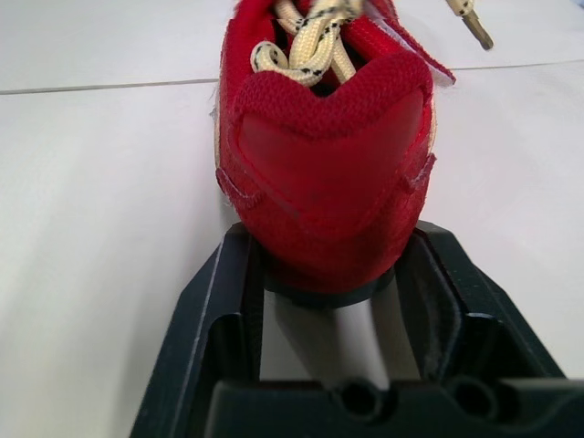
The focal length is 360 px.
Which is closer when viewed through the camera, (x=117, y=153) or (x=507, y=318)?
(x=507, y=318)

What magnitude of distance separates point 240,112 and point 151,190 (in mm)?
80

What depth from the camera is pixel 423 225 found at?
8.5cm

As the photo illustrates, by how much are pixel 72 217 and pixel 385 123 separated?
0.115 metres

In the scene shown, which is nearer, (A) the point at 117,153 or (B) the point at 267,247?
(B) the point at 267,247

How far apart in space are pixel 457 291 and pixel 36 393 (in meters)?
0.106

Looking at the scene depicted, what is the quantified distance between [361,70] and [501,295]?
4.9 centimetres

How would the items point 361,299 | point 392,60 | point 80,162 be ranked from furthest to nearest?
point 80,162 → point 361,299 → point 392,60

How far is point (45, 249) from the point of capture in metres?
0.117

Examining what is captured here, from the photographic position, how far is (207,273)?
0.233 ft

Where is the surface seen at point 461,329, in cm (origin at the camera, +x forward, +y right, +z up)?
(6.4, 3.1, -2.0)

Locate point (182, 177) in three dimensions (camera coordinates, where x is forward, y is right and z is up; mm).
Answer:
(134, -42, 16)

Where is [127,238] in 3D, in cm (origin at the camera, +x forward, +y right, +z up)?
(11.9, -5.6, -0.7)

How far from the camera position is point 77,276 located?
0.364 feet

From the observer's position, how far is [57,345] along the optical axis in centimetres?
9.9

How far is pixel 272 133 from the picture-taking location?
0.061 metres

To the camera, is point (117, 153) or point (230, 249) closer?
point (230, 249)

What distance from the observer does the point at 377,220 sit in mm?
68

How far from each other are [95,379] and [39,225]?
0.203 feet

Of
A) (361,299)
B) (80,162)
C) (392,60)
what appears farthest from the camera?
(80,162)

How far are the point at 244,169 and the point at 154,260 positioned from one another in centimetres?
6.1

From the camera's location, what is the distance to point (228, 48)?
0.091 m

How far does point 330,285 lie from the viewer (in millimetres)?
82
